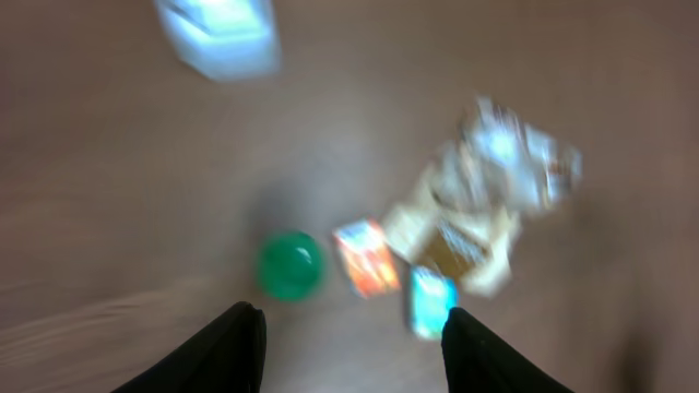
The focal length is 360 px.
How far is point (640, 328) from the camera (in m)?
0.46
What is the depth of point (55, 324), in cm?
35.3
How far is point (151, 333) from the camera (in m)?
0.37
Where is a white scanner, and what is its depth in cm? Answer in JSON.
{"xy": [218, 32], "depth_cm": 36.4}
